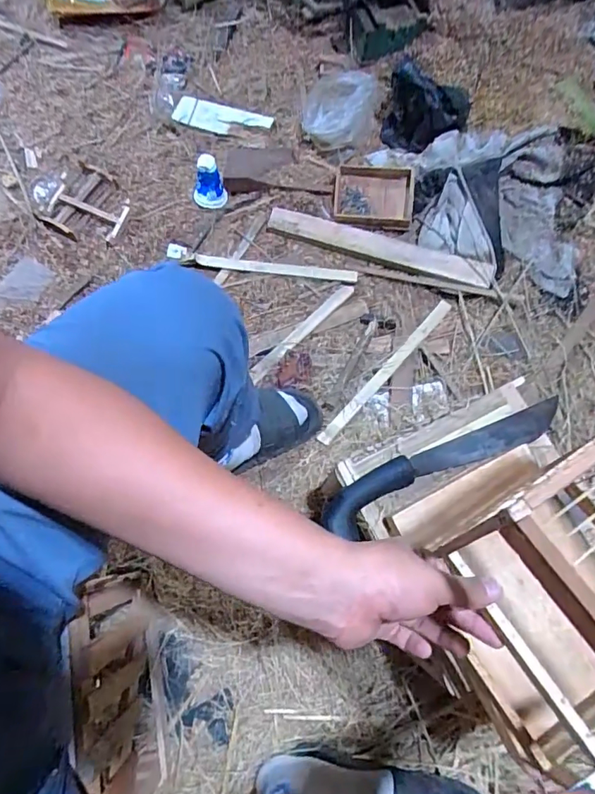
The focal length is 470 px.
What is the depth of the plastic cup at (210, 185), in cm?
97.3
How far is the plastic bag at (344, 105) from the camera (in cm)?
100.9
